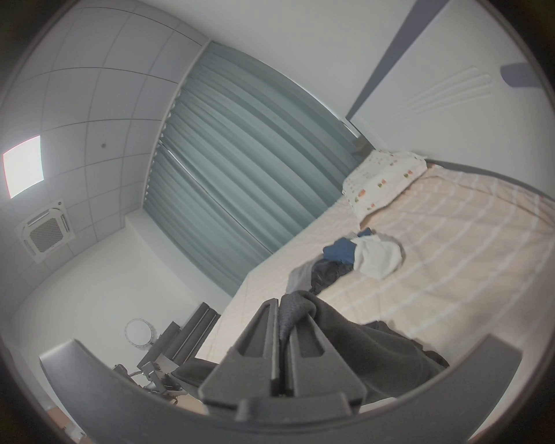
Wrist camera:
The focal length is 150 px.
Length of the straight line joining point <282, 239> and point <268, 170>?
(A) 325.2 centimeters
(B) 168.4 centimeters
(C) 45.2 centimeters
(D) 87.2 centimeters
(D)
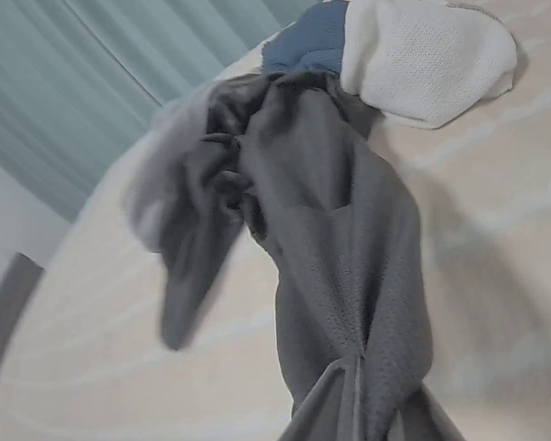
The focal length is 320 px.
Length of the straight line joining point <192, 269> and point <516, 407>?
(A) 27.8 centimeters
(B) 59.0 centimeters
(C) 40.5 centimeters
(A)
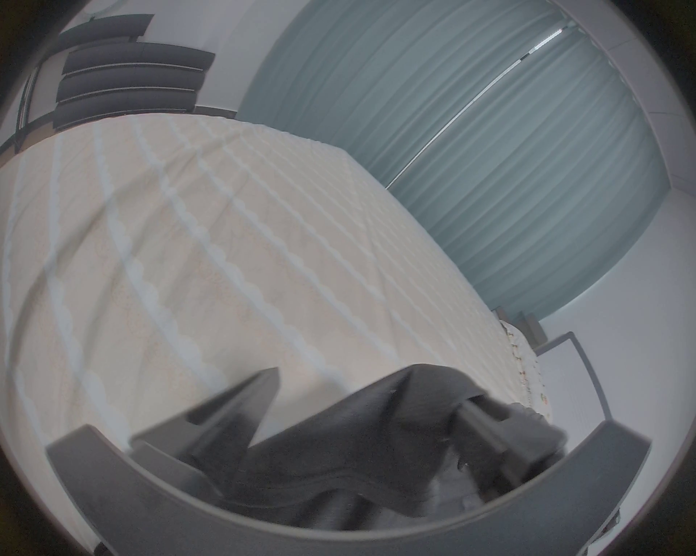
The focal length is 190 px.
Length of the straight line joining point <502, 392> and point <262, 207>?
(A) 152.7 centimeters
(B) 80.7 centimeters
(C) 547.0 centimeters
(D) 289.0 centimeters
(B)
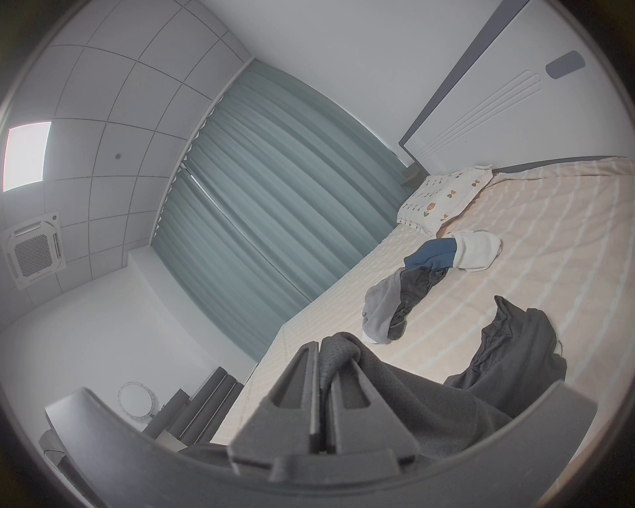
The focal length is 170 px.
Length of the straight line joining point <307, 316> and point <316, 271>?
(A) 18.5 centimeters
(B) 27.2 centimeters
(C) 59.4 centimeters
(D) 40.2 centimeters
(C)
